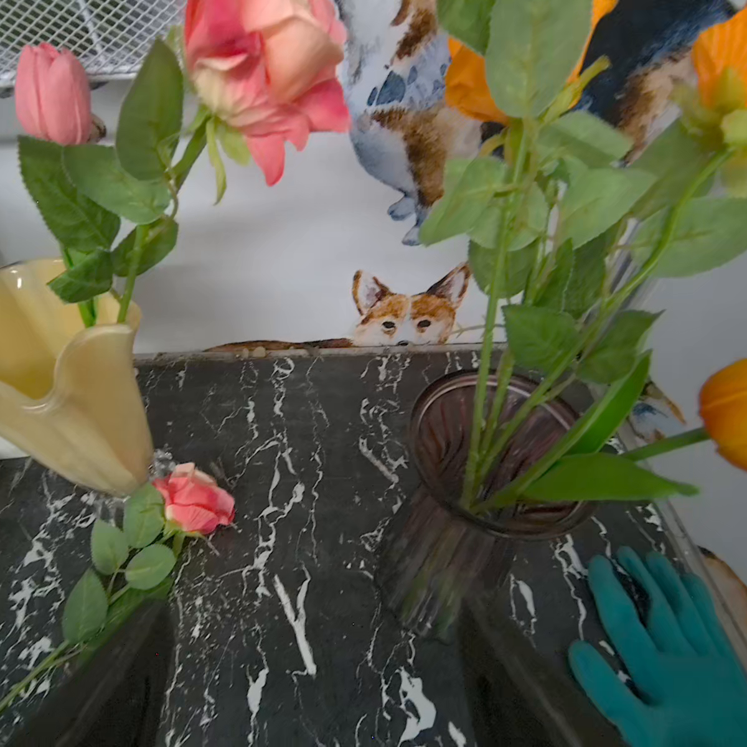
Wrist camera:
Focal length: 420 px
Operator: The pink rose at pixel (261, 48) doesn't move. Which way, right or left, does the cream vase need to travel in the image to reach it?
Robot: right
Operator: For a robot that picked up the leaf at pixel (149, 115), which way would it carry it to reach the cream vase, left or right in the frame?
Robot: left
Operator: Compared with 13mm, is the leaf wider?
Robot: yes
